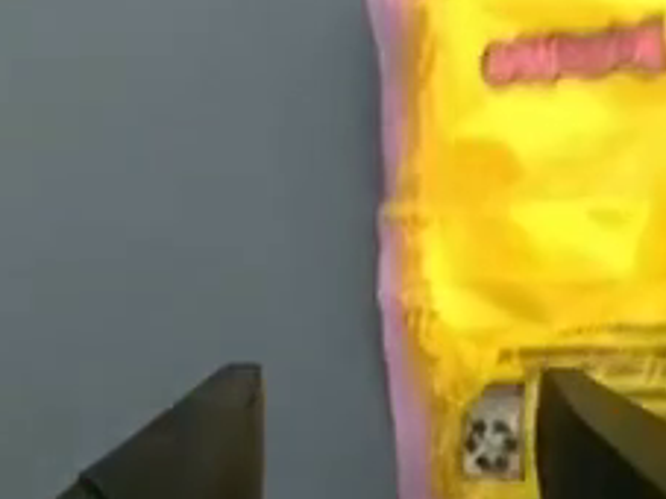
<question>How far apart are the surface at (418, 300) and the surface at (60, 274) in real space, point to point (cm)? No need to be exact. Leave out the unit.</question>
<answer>5</answer>
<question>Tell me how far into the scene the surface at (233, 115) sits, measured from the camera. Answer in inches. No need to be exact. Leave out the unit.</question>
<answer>6</answer>
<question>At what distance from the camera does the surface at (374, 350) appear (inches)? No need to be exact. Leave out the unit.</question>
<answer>5</answer>
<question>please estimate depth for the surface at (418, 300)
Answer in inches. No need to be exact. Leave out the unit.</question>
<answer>5</answer>
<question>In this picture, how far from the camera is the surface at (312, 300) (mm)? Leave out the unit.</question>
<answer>136</answer>
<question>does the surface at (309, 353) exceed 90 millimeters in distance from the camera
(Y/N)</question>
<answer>Y</answer>
